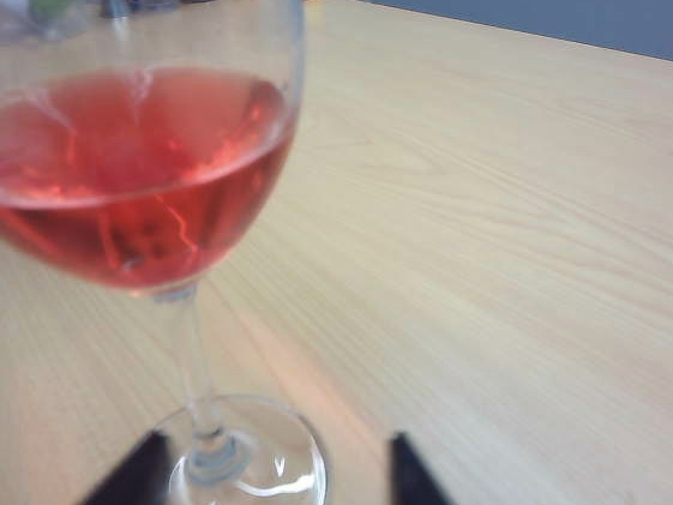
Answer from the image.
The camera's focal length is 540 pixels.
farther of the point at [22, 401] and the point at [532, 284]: the point at [532, 284]
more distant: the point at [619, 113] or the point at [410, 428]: the point at [619, 113]
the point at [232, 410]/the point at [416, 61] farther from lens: the point at [416, 61]
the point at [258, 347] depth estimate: 248 mm
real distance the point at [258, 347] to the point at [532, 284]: 139 mm
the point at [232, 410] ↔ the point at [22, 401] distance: 89 mm
